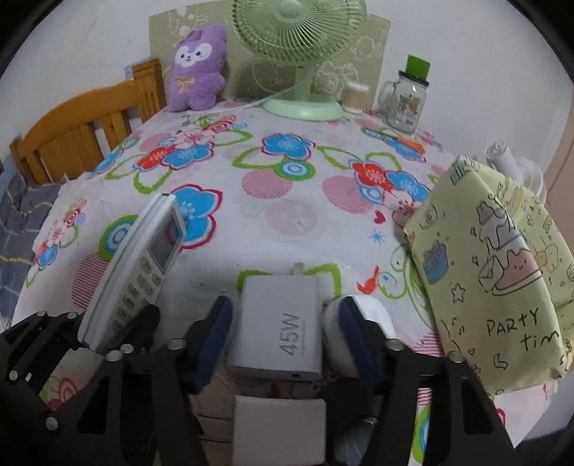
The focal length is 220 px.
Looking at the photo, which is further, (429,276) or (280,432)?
(429,276)

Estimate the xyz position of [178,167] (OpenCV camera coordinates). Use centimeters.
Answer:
(-13.3, -9.7, 24.0)

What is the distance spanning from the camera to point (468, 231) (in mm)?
104

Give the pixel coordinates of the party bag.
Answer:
(495, 272)

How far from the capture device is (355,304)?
106 mm

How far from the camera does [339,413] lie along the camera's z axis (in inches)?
3.62

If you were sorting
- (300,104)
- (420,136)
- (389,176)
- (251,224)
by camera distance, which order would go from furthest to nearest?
1. (420,136)
2. (300,104)
3. (389,176)
4. (251,224)

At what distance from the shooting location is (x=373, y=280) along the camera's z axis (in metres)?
0.161

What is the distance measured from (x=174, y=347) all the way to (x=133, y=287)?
0.198 ft

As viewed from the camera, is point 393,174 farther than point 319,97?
No

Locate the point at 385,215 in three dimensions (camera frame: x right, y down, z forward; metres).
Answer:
(0.102, -0.031, 0.209)

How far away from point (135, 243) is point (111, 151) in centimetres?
69.1

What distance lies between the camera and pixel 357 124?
378mm

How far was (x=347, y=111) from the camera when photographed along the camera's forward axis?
43.0 cm

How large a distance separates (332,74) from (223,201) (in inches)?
18.45

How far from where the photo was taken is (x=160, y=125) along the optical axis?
339 mm

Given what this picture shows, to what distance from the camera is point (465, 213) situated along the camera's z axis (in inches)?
4.18

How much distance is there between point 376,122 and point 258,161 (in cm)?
33.0
